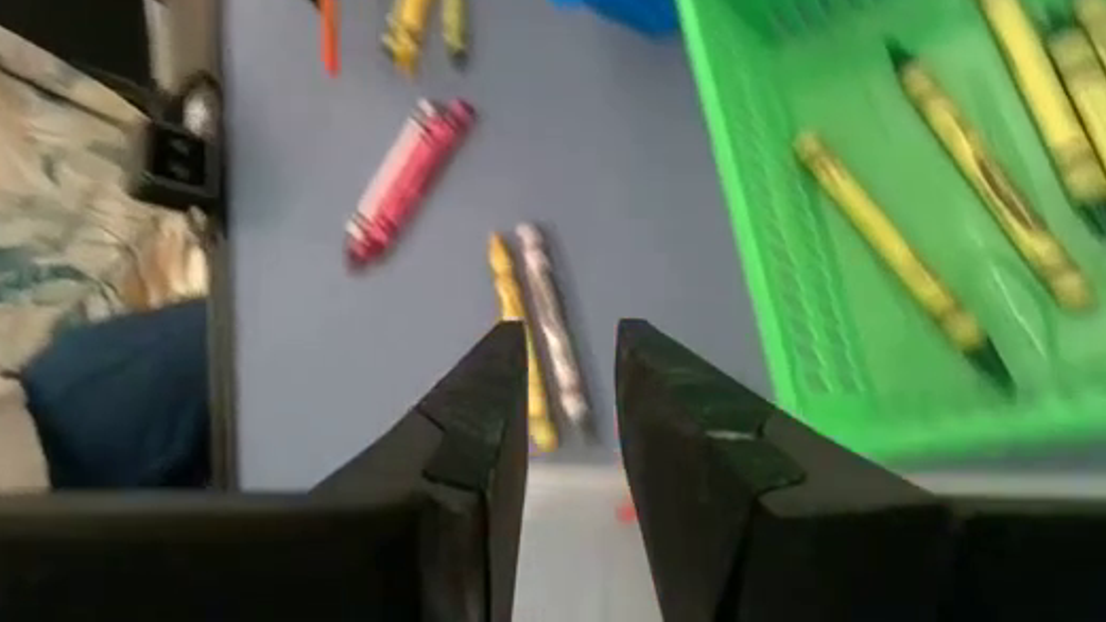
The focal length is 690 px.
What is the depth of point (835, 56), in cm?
22.9
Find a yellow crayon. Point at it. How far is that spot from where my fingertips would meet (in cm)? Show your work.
Where the fingertips would meet: pixel (573, 354), depth ≈ 10.9 cm
Yellow crayon: pixel (1028, 232), depth ≈ 18.0 cm
Forward = object depth − fingertip depth = 18.0 − 10.9 = 7.1 cm
Right of the fingertips ≈ 12.7 cm
Down from the fingertips ≈ -2.0 cm
Distance = √(forward² + right² + down²) = √(7.1² + 12.7² + (-2.0)²) = 14.7 cm
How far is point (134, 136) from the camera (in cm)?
41.8
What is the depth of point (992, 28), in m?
0.198
